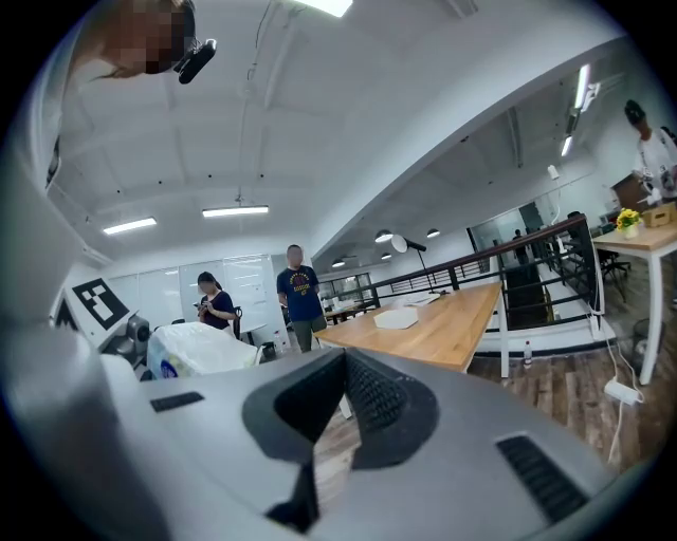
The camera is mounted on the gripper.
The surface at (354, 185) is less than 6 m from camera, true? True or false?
true
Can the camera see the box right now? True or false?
true
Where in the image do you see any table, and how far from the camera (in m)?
(445, 323), 0.57 m
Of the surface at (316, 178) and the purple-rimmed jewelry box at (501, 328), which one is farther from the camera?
can't see any purple-rimmed jewelry box
